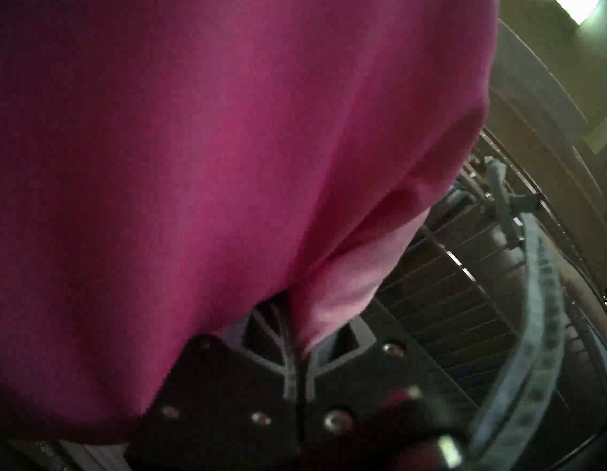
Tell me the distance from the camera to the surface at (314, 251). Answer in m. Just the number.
0.092
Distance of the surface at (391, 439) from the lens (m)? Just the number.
0.048
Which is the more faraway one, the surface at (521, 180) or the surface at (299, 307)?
surface at (521, 180)
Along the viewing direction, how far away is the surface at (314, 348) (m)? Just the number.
0.083
